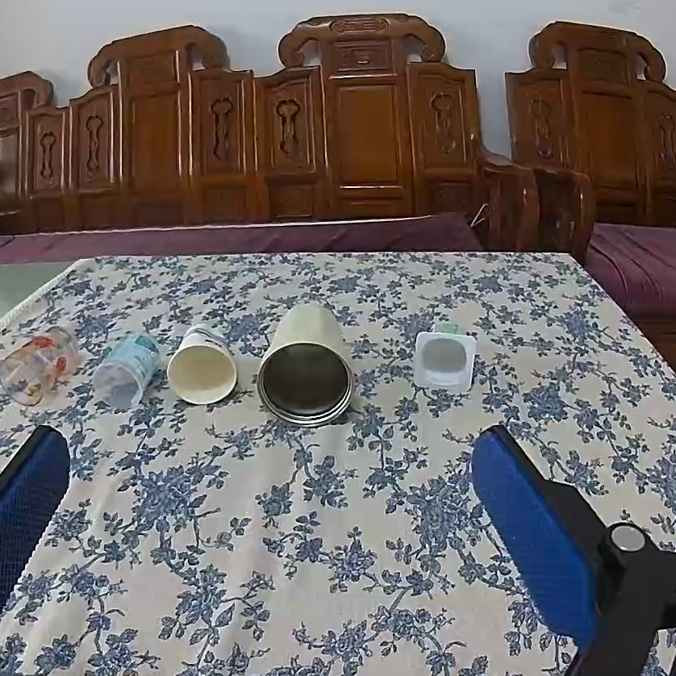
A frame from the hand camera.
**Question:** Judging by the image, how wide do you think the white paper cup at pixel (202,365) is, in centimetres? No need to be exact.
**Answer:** About 7 centimetres, judging by the image.

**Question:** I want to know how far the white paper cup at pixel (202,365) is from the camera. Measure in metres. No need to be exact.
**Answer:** Estimated at 0.52 metres.

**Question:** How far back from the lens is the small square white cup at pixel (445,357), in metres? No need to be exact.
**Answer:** It's 0.50 metres away.

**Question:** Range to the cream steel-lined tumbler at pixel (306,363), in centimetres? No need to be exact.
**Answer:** Estimated at 49 centimetres.

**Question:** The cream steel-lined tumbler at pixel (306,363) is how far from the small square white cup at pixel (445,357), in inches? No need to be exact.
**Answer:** I'd say 6 inches.

